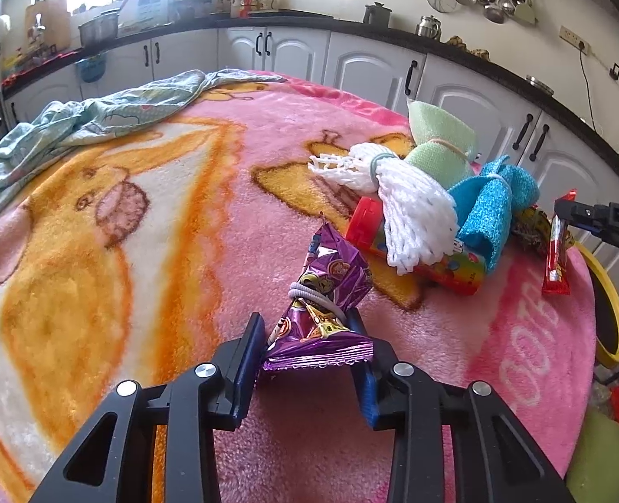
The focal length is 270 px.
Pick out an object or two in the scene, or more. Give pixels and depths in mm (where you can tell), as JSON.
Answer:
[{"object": "red tube", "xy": [454, 276], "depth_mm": 142}, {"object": "purple snack wrapper", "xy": [322, 311], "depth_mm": 104}, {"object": "red wrapper", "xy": [556, 250]}, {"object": "pale crumpled sheet", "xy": [84, 120]}, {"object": "grey elastic band", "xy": [309, 295]}, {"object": "pink blanket", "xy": [171, 198], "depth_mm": 179}]

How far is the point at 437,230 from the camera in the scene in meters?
0.107

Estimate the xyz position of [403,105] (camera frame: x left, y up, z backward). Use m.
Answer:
(-0.323, 0.501, -0.776)

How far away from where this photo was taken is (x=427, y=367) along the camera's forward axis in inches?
4.70

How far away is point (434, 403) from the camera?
0.199 feet

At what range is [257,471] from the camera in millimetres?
79

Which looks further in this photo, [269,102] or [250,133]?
[269,102]

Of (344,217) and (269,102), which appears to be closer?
(344,217)

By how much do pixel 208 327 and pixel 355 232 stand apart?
97 mm

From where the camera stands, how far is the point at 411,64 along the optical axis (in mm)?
659

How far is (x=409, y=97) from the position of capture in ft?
2.435

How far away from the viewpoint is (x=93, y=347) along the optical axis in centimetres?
9.8

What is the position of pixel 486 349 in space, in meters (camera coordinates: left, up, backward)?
(-0.108, -0.058, -0.129)

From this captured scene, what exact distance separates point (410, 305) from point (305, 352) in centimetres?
8.4

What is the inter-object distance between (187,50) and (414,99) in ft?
4.102

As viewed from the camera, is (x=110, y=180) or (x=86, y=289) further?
(x=110, y=180)

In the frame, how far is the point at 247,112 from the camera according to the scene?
31.4cm

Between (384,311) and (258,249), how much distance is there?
0.082 metres
